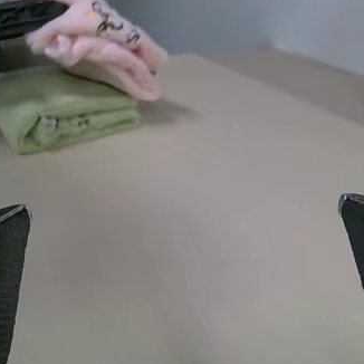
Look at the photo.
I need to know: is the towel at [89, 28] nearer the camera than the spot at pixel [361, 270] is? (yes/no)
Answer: No.
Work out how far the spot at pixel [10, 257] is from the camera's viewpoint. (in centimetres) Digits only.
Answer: 8.5
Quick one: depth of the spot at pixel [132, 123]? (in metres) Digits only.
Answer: 0.525
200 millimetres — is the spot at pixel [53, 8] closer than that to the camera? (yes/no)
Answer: No.
